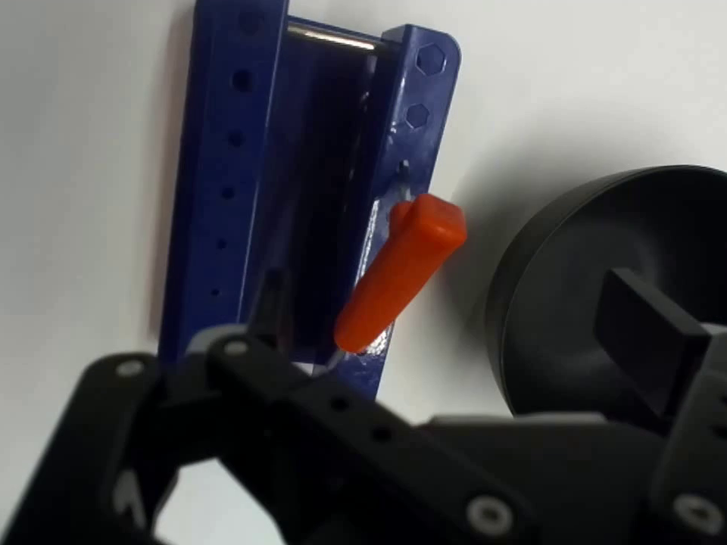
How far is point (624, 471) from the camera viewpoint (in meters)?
0.08

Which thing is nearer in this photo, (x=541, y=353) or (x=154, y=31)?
(x=154, y=31)

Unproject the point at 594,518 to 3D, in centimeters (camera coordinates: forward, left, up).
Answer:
(7.5, -3.1, -3.3)

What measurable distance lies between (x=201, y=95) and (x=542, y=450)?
0.21 metres

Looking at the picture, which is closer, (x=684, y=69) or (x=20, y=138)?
(x=20, y=138)

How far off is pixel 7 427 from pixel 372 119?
0.867ft

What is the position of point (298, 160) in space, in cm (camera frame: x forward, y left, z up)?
(28.9, 3.4, 5.9)

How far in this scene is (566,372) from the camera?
0.34 metres

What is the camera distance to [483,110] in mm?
304

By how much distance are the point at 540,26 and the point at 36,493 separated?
1.006 feet

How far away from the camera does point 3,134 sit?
0.882ft

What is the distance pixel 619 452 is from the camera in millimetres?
87

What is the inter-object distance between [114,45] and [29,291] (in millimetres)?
134

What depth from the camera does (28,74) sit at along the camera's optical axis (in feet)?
0.86

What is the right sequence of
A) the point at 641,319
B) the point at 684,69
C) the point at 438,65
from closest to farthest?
the point at 641,319 → the point at 438,65 → the point at 684,69

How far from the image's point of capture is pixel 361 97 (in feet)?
0.94

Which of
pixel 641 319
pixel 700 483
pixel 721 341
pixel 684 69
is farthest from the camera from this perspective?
pixel 684 69

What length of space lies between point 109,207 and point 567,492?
270 mm

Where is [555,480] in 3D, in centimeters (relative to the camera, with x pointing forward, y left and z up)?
(8.1, -2.8, -3.0)

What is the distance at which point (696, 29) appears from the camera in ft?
1.02

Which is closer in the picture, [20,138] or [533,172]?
[20,138]

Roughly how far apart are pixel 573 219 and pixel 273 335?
0.823 ft

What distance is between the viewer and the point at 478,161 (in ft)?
1.02
